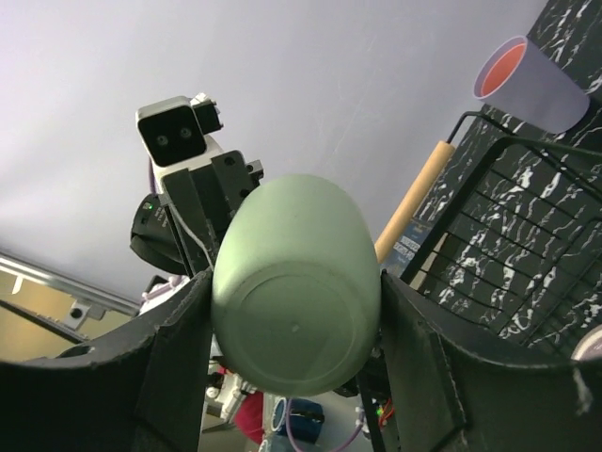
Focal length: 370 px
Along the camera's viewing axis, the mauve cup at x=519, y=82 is 17.6 inches out.
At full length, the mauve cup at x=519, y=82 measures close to 5.7 inches.
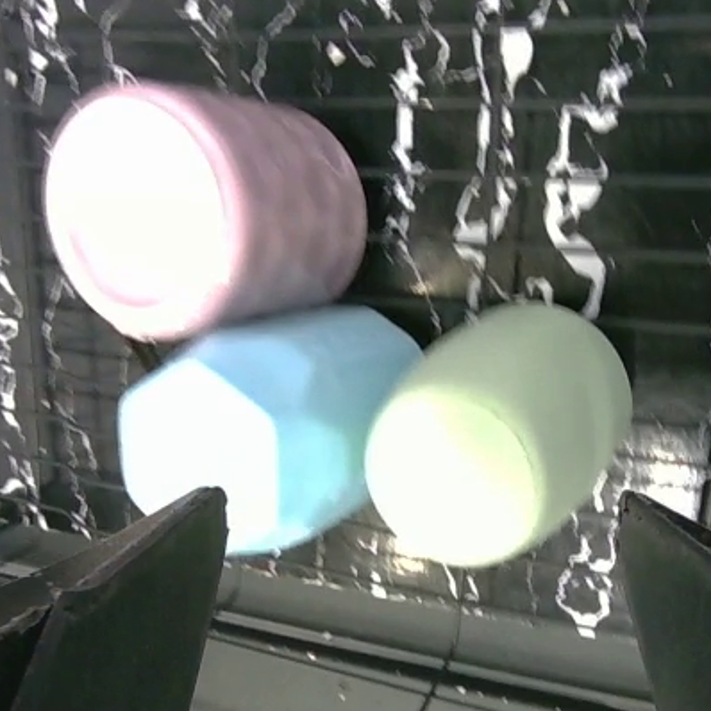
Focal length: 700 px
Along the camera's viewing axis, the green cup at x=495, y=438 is 7.1 inches out.
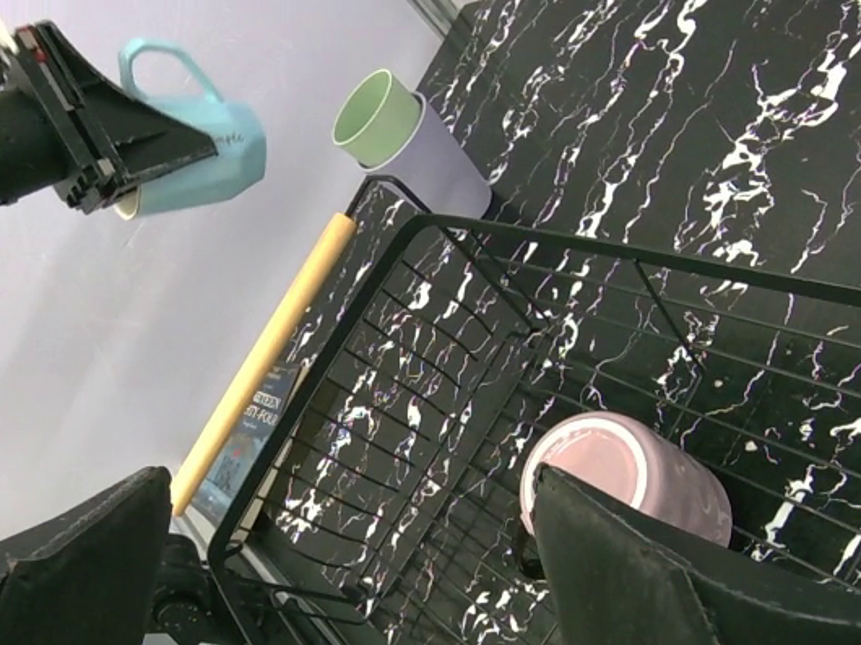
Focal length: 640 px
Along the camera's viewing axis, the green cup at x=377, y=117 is 21.6 inches out.
